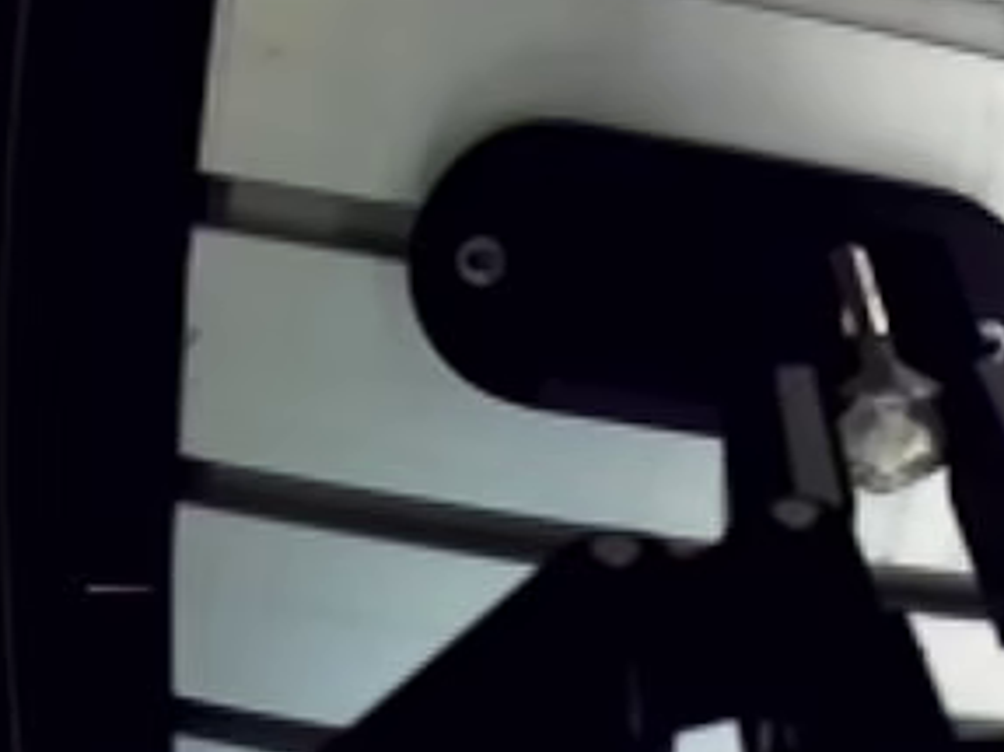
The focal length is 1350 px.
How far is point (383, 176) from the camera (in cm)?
21.2
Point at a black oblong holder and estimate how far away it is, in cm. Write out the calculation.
Location: (620, 250)
Endpoints: (706, 432), (752, 156)
Size in pixels = √((752 − 706)² + (432 − 156)²) = 280 px
True size ≈ 4.3 cm
Distance = focal length × true size / size in pixels = 1350 × 4.3 / 280 = 20.7 cm
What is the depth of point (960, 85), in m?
0.213
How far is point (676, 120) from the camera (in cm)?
21.2
